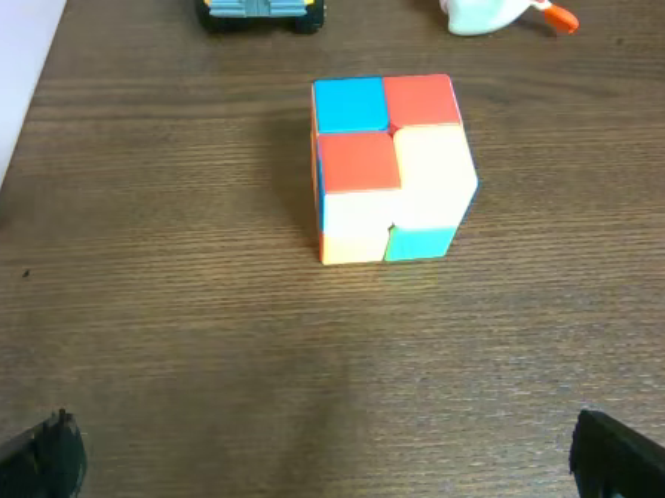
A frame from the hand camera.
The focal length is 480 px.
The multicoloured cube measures 0.05 m across.
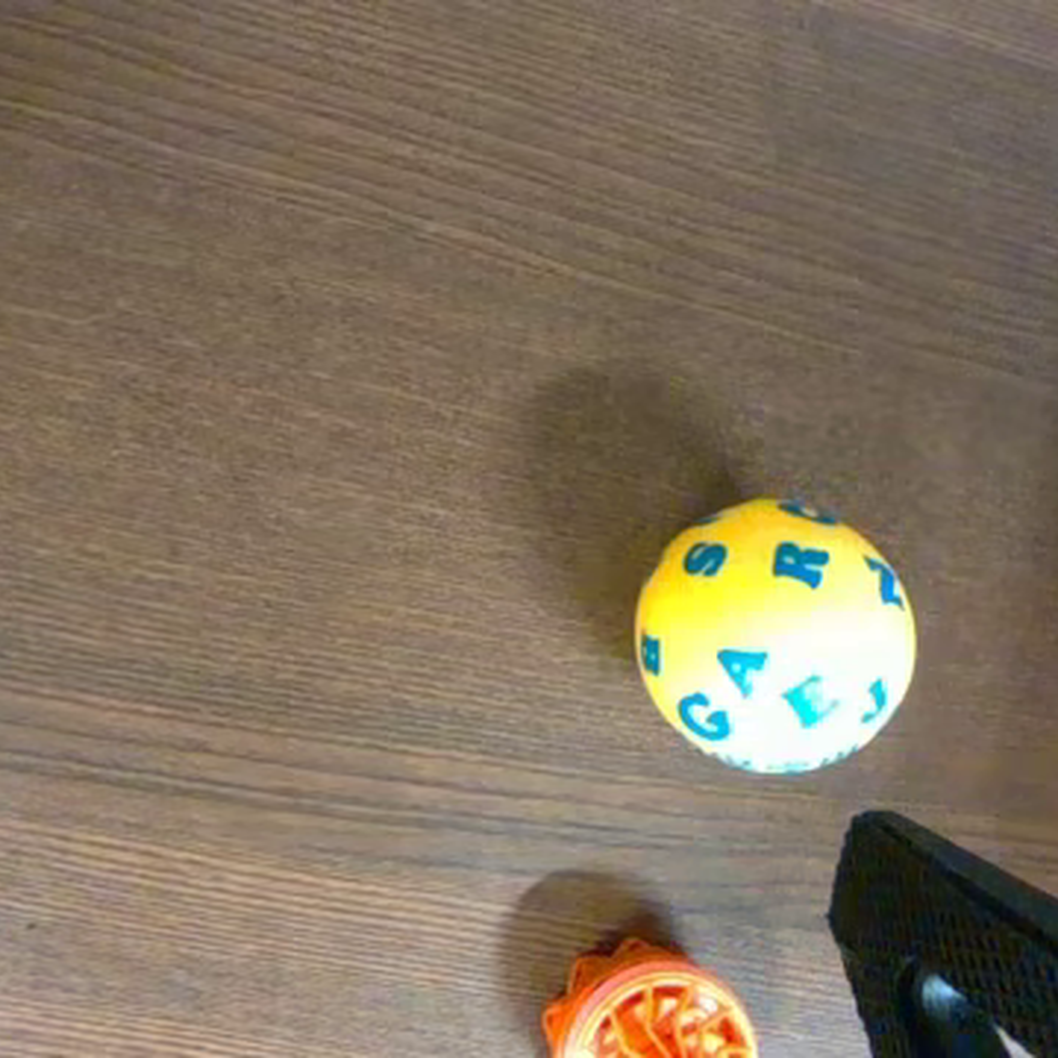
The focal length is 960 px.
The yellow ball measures 0.06 m across.
